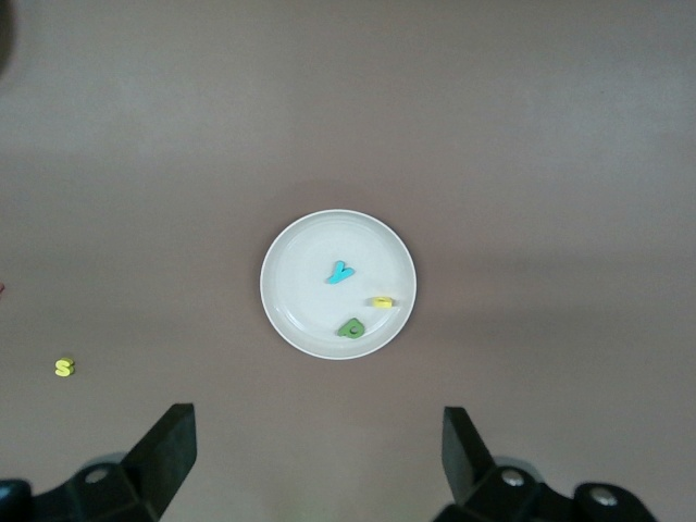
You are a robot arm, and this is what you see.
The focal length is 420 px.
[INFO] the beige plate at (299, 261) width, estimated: 8 in
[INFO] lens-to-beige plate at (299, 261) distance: 21 in
